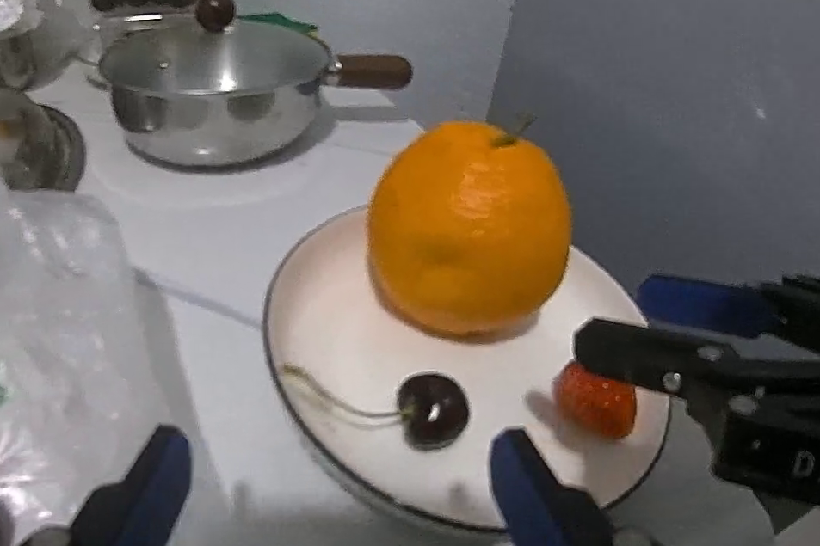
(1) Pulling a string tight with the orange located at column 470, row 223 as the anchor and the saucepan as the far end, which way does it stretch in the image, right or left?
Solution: left
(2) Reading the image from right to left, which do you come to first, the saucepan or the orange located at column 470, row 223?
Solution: the orange
